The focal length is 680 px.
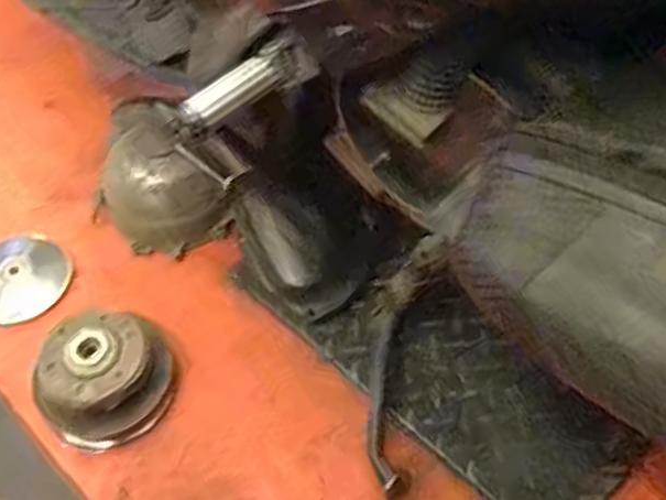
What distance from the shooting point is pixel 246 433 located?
758 mm

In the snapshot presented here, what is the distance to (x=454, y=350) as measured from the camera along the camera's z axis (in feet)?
2.634

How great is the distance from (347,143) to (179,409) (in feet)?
1.166

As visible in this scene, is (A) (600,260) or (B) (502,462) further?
(B) (502,462)

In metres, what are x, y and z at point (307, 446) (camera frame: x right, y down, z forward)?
(-0.028, 0.217, 0.748)

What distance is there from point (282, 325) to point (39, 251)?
332 mm

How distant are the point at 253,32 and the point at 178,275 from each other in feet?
1.513

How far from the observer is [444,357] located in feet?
2.618

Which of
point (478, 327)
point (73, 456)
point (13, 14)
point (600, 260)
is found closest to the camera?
point (600, 260)

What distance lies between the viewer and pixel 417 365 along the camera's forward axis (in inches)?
31.11

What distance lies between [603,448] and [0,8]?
118.3 cm

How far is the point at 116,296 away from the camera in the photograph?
85.3 centimetres

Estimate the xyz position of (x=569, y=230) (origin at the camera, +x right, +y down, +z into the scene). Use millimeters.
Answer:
(120, -10, 347)

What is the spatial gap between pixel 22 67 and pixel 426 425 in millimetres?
829

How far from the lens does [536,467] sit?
73.5 cm

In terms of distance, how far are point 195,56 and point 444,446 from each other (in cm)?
47.9

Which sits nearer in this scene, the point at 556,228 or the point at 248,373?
the point at 556,228

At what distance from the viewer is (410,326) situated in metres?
0.811

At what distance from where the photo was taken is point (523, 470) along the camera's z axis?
0.733 meters

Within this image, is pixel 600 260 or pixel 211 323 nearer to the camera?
pixel 600 260

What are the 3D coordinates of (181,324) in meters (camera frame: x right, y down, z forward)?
(-0.189, 0.093, 0.839)

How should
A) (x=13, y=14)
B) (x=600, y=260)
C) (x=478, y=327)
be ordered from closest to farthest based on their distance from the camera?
(x=600, y=260) → (x=478, y=327) → (x=13, y=14)

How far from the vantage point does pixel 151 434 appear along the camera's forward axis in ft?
2.459
